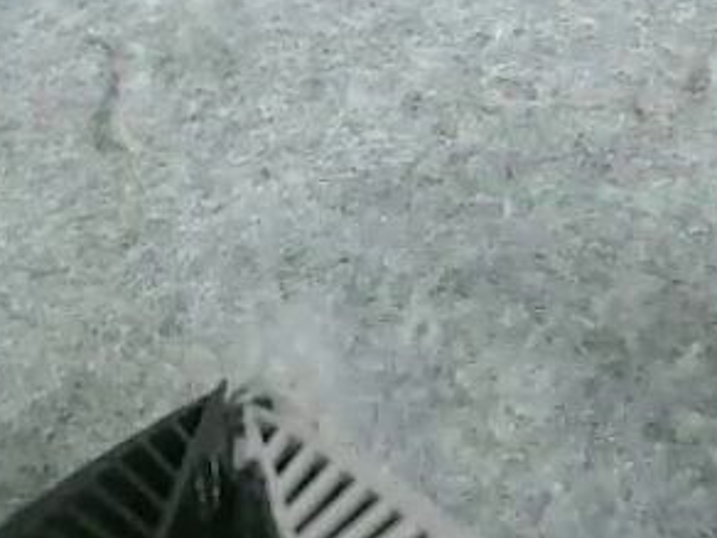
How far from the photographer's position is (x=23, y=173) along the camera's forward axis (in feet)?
0.865

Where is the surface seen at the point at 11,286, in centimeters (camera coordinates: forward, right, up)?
(24.0, -7.7, -0.4)

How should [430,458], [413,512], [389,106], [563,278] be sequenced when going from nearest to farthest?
[413,512] < [430,458] < [563,278] < [389,106]

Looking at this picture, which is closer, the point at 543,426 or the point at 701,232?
the point at 543,426

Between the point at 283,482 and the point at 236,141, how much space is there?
164 mm

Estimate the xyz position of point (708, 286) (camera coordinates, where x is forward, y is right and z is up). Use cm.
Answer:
(23.3, 7.1, -0.3)

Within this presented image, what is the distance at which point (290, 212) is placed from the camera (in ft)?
0.824

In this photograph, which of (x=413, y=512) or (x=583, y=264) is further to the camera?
(x=583, y=264)

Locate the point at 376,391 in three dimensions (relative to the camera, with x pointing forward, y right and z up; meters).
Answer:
(0.219, 0.004, -0.024)

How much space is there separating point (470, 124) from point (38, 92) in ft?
0.367

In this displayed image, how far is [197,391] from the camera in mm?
220

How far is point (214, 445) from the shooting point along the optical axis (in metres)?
0.121

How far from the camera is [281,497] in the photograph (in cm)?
11.1

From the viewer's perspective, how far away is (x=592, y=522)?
200 millimetres

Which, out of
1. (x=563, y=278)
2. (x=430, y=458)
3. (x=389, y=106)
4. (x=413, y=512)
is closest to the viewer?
(x=413, y=512)

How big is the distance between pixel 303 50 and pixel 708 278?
0.386 ft

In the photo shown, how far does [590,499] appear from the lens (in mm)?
203

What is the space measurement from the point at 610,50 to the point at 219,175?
10.3cm

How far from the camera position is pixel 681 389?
21.7 cm

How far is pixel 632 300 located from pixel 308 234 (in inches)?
2.76

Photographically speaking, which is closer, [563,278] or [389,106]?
[563,278]

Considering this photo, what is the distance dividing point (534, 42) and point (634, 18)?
1.07 inches

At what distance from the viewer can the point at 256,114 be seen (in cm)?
27.3
